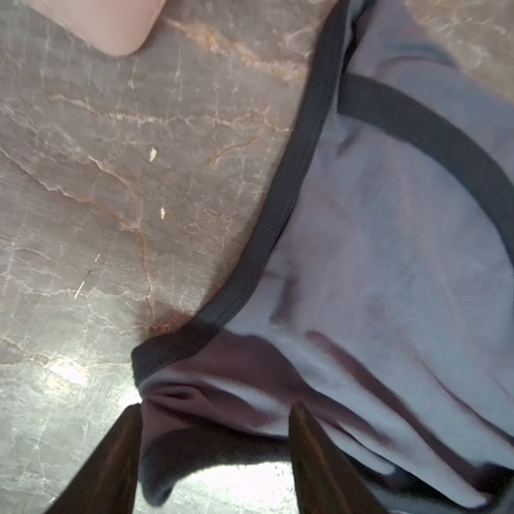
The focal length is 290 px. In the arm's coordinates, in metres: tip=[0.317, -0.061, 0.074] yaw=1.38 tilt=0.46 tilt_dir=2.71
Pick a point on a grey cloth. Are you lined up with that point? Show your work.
Grey cloth: at (376, 329)
Going straight down, the gripper lands at: (202, 351)
Gap right in the picture ≈ 0.098 m
Gap up in the picture ≈ 0.008 m
Picture right, in the arm's axes = (cos(yaw), sin(yaw)) = (cos(1.38), sin(1.38)) = (0.190, 0.982)
Picture up, in the arm's axes = (-sin(yaw), cos(yaw)) = (-0.982, 0.190)
Move = gap right × picture right + gap up × picture up = 0.098 × (0.190, 0.982) + 0.008 × (-0.982, 0.190) = (0.011, 0.098) m
New position = tip + move = (0.317, -0.061) + (0.011, 0.098) = (0.328, 0.037) m
Distance to move = √(0.011² + 0.098²) = 0.099 m
Lined up (within 0.02 m)? 0.099 ≥ 0.02, so no
